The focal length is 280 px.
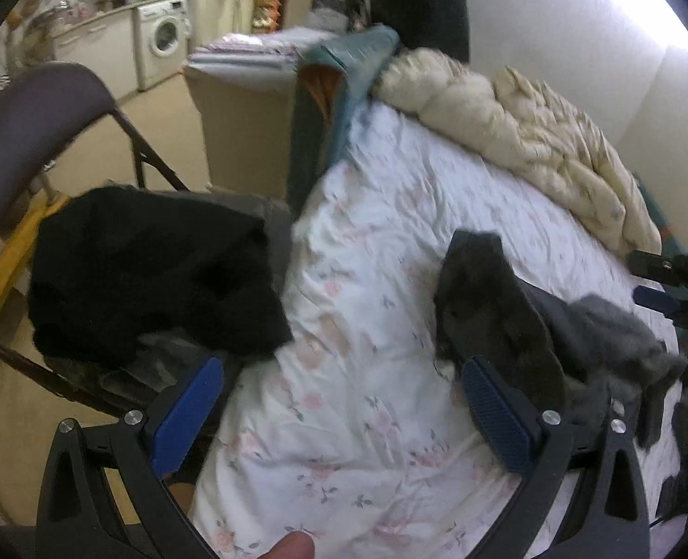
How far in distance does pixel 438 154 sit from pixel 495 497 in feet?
2.148

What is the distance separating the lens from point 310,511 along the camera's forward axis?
0.203 meters

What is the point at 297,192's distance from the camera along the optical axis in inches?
18.76

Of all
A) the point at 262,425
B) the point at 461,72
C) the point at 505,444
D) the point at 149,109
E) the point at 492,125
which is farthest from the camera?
the point at 149,109

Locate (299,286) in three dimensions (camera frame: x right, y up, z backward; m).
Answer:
(-0.051, -0.008, -0.320)

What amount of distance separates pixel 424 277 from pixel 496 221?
255 mm

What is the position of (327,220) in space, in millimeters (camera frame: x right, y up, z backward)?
(-22, 80, -380)

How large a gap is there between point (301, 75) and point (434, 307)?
36.0 cm

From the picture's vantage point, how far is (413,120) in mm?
649

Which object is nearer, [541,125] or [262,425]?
[262,425]

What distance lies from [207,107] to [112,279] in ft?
2.078

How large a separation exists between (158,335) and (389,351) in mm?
244

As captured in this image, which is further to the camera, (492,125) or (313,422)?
(492,125)

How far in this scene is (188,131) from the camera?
129.9 centimetres

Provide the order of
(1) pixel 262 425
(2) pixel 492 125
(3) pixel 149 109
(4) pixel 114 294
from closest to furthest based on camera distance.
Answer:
1. (4) pixel 114 294
2. (1) pixel 262 425
3. (2) pixel 492 125
4. (3) pixel 149 109

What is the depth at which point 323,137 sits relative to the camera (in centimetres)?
37.7

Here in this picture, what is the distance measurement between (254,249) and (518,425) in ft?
0.893

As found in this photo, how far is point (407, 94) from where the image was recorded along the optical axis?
2.033 ft

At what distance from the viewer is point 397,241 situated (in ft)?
1.339

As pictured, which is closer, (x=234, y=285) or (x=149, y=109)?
(x=234, y=285)

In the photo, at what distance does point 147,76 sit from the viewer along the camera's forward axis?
4.716ft

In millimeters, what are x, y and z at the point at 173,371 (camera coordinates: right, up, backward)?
(-152, -83, -211)

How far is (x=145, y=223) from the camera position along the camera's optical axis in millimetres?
224
